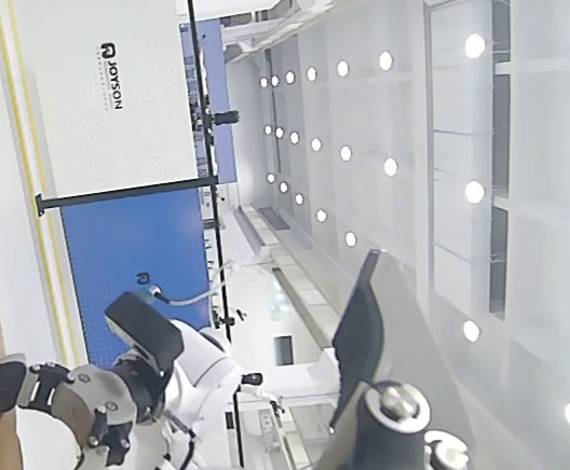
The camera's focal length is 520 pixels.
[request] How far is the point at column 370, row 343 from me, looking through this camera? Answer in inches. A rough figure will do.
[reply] roughly 4 in
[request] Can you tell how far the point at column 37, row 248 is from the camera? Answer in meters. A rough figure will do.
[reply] roughly 3.02 m
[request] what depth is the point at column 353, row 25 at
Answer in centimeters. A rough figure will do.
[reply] roughly 678 cm
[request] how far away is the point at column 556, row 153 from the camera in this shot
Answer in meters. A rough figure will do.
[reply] roughly 4.86 m
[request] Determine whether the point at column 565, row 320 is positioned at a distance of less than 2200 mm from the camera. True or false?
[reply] false
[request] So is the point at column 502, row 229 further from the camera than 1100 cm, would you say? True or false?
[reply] false
